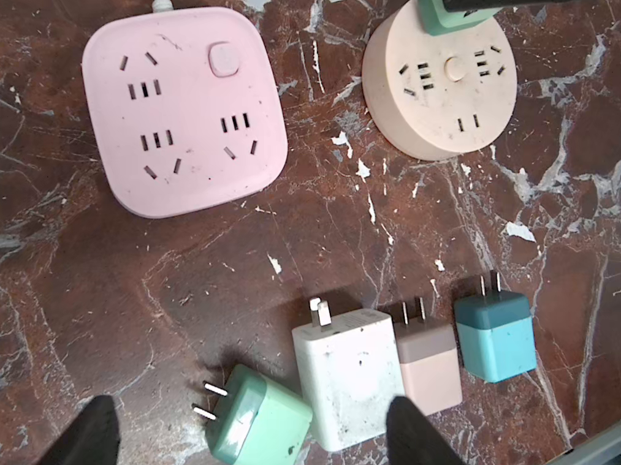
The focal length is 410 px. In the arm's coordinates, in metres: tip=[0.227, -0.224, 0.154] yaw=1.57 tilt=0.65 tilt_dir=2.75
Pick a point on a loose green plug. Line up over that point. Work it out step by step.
Loose green plug: pixel (260, 426)
Spot straight below the gripper: (181, 319)
Offset right in the image ~ 0.039 m
Offset up in the image ~ -0.049 m
Image right, in the arm's axes = (cos(yaw), sin(yaw)) = (cos(1.57), sin(1.57)) = (0.001, 1.000)
Image up, in the arm's axes = (-sin(yaw), cos(yaw)) = (-1.000, 0.001)
Move = offset right * image right + offset up * image up = 0.039 * (0.001, 1.000) + (-0.049) * (-1.000, 0.001) = (0.049, 0.039) m
Goal = tip + move = (0.227, -0.224) + (0.049, 0.039) = (0.276, -0.185) m
Length of the move = sqrt(0.049**2 + 0.039**2) = 0.063 m
Lined up before moving (within 0.02 m)? 0.063 >= 0.02, so no
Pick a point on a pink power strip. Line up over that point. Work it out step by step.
Pink power strip: pixel (184, 114)
Spot straight below the gripper: (181, 319)
Offset right in the image ~ -0.003 m
Offset up in the image ~ 0.102 m
Image right, in the arm's axes = (cos(yaw), sin(yaw)) = (cos(1.57), sin(1.57)) = (0.001, 1.000)
Image up, in the arm's axes = (-sin(yaw), cos(yaw)) = (-1.000, 0.001)
Move = offset right * image right + offset up * image up = -0.003 * (0.001, 1.000) + 0.102 * (-1.000, 0.001) = (-0.102, -0.003) m
Goal = tip + move = (0.227, -0.224) + (-0.102, -0.003) = (0.125, -0.227) m
Length of the move = sqrt((-0.102)**2 + (-0.003)**2) = 0.102 m
Lined up before moving (within 0.02 m)? 0.102 >= 0.02, so no
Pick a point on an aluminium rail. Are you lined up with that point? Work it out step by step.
Aluminium rail: pixel (613, 443)
Spot straight below the gripper: (181, 319)
Offset right in the image ~ 0.320 m
Offset up in the image ~ -0.102 m
Image right, in the arm's axes = (cos(yaw), sin(yaw)) = (cos(1.57), sin(1.57)) = (0.001, 1.000)
Image up, in the arm's axes = (-sin(yaw), cos(yaw)) = (-1.000, 0.001)
Move = offset right * image right + offset up * image up = 0.320 * (0.001, 1.000) + (-0.102) * (-1.000, 0.001) = (0.102, 0.320) m
Goal = tip + move = (0.227, -0.224) + (0.102, 0.320) = (0.329, 0.096) m
Length of the move = sqrt(0.102**2 + 0.320**2) = 0.336 m
Lined up (within 0.02 m)? 0.336 >= 0.02, so no
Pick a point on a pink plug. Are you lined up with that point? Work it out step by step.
Pink plug: pixel (429, 368)
Spot straight below the gripper: (181, 319)
Offset right in the image ~ 0.143 m
Offset up in the image ~ -0.030 m
Image right, in the arm's axes = (cos(yaw), sin(yaw)) = (cos(1.57), sin(1.57)) = (0.001, 1.000)
Image up, in the arm's axes = (-sin(yaw), cos(yaw)) = (-1.000, 0.001)
Move = offset right * image right + offset up * image up = 0.143 * (0.001, 1.000) + (-0.030) * (-1.000, 0.001) = (0.030, 0.143) m
Goal = tip + move = (0.227, -0.224) + (0.030, 0.143) = (0.257, -0.081) m
Length of the move = sqrt(0.030**2 + 0.143**2) = 0.146 m
Lined up (within 0.02 m)? 0.146 >= 0.02, so no
